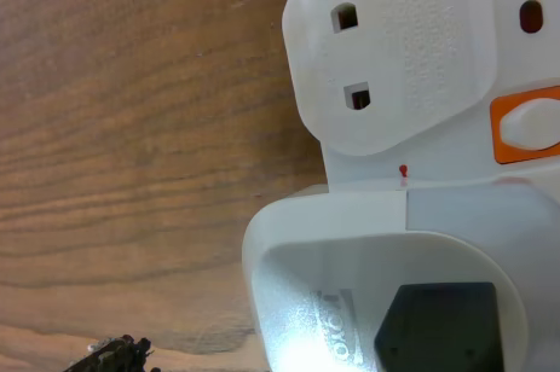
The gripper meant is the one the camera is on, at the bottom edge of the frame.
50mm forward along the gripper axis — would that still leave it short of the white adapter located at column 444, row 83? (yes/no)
No.

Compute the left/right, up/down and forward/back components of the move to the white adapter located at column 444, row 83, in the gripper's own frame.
Right by 27mm, then up by 62mm, then forward by 21mm.

